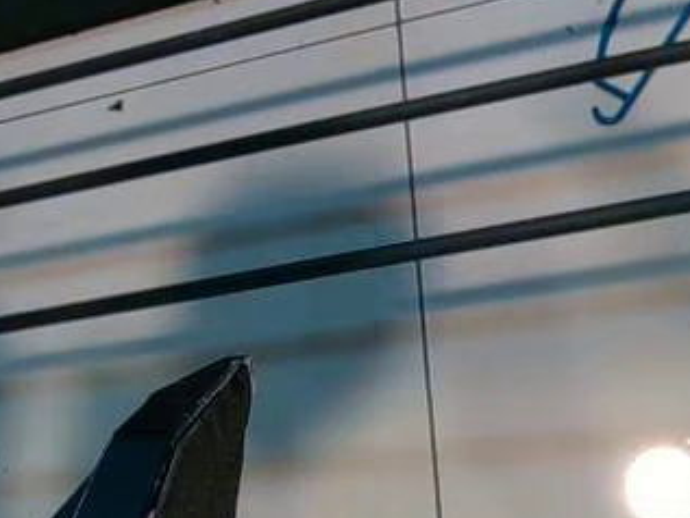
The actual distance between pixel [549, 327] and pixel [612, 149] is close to 0.157 m.
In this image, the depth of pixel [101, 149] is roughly 0.909 m.
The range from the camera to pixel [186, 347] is 0.808 m.
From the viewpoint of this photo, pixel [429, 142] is 0.773 m away.
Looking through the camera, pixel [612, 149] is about 0.705 m away.
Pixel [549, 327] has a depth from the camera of 0.685 m.
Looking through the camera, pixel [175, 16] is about 0.924 m away.
